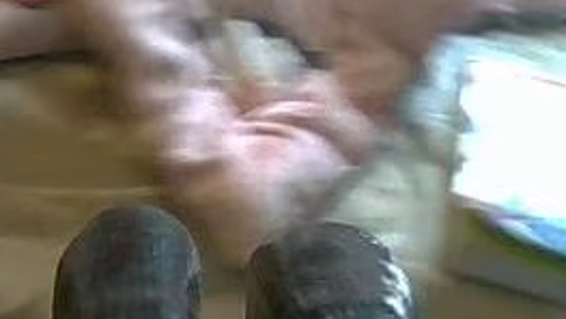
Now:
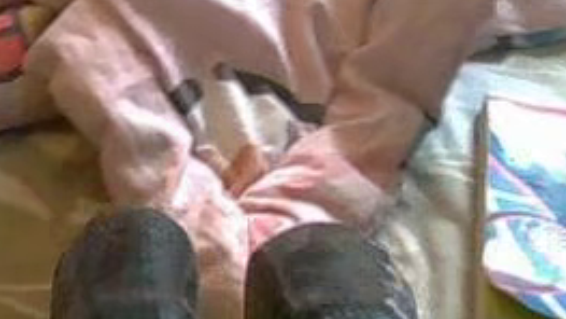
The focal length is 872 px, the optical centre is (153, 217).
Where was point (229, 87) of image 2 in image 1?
[245, 26]
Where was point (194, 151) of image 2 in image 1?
[210, 78]
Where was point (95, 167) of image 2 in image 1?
[115, 86]
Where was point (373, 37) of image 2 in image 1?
out of view
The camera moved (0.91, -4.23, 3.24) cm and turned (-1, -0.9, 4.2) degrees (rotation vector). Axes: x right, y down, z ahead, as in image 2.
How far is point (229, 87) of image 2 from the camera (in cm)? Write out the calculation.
Same point in image 1: (245, 26)
Lens distortion: small
Corrected for the turn = (245, 26) rotated by (1, 0.9, -4.2) degrees = (244, 3)
Parallax in y = 3 - 87 = -84 px
Pixels from centre = 3 - 217 = -214 px
Depth = (focal length * move down - pixels from centre * move ahead) / parallax = (872 * (-4.23) - (-214) * 3.24) / (-84) = (-3688.56 - (-693.36)) / (-84) = -2995.2 / (-84) = 35.7 cm
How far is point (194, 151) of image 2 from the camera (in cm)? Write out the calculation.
Same point in image 1: (210, 78)
Lens distortion: small
Corrected for the turn = (210, 78) rotated by (1, 0.9, -4.2) degrees = (213, 58)
Parallax in y = 58 - 151 = -93 px
Pixels from centre = 58 - 217 = -159 px
Depth = (focal length * move down - pixels from centre * move ahead) / parallax = (872 * (-4.23) - (-159) * 3.24) / (-93) = (-3688.56 - (-515.16)) / (-93) = -3173.4 / (-93) = 34.1 cm
